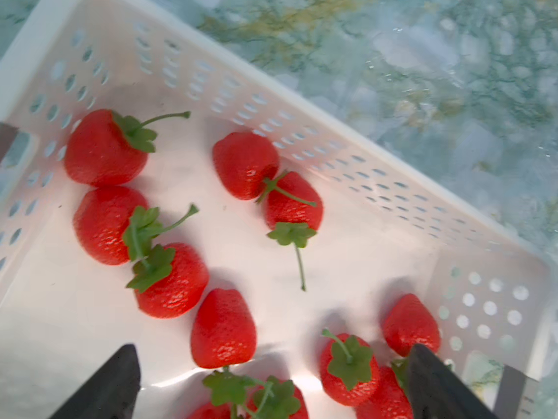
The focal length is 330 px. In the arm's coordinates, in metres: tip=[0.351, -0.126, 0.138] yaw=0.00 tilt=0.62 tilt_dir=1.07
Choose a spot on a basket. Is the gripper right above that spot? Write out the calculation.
Basket: pixel (19, 70)
Spot straight below the gripper: (206, 277)
Offset right in the picture: about -0.079 m
Offset up in the picture: about 0.087 m
Picture right, in the arm's axes = (cos(yaw), sin(yaw)) = (cos(0.00), sin(0.00)) = (1.000, 0.000)
Picture up, in the arm's axes = (-sin(yaw), cos(yaw)) = (0.000, 1.000)
Move = offset right * picture right + offset up * picture up = -0.079 * (1.000, 0.000) + 0.087 * (0.000, 1.000) = (-0.079, 0.087) m
Goal = tip + move = (0.351, -0.126) + (-0.079, 0.087) = (0.272, -0.039) m
Distance to move = sqrt((-0.079)^2 + 0.087^2) = 0.118 m
Lined up (within 0.02 m)? 0.118 >= 0.02, so no
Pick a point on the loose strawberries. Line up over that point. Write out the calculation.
Loose strawberries: pixel (106, 148)
Spot straight below the gripper: (206, 277)
Offset right in the picture: about -0.055 m
Offset up in the picture: about 0.069 m
Picture right, in the arm's axes = (cos(yaw), sin(yaw)) = (cos(0.00), sin(0.00)) = (1.000, 0.000)
Picture up, in the arm's axes = (-sin(yaw), cos(yaw)) = (0.000, 1.000)
Move = offset right * picture right + offset up * picture up = -0.055 * (1.000, 0.000) + 0.069 * (0.000, 1.000) = (-0.055, 0.069) m
Goal = tip + move = (0.351, -0.126) + (-0.055, 0.069) = (0.296, -0.057) m
Distance to move = sqrt((-0.055)^2 + 0.069^2) = 0.088 m
Already lined up (within 0.02 m)? 0.088 >= 0.02, so no
